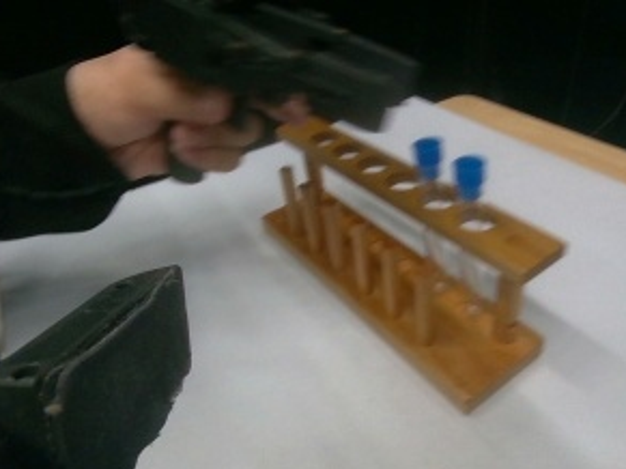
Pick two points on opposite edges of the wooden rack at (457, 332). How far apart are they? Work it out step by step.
True size ≈ 21.0 cm
Opposite edges: (283, 206), (541, 340)
Size in the image = √((541 − 283)² + (340 − 206)²) = 291 px
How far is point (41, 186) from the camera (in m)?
0.278
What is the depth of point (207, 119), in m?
0.252
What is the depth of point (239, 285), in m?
0.360
